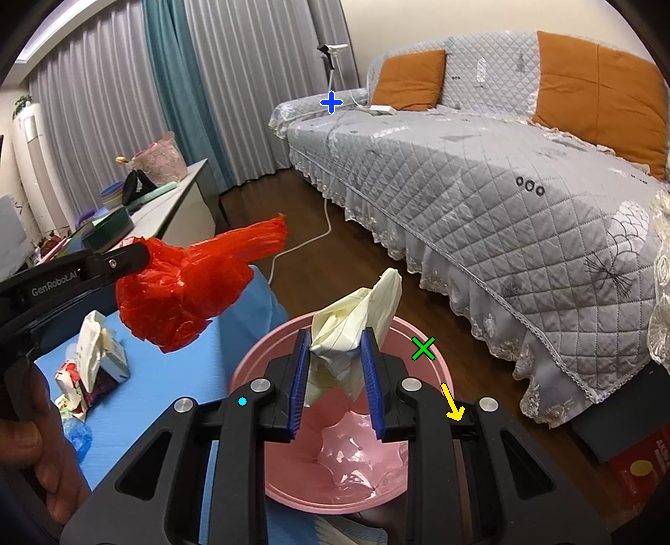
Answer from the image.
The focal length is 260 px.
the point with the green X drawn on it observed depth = 27.2 cm
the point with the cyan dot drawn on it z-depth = 6.8 cm
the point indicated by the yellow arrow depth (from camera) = 6.5 cm
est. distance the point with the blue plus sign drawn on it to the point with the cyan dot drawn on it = 186.8 cm
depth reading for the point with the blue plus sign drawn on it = 148.4 cm
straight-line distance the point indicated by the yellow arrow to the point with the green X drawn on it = 21.9 cm
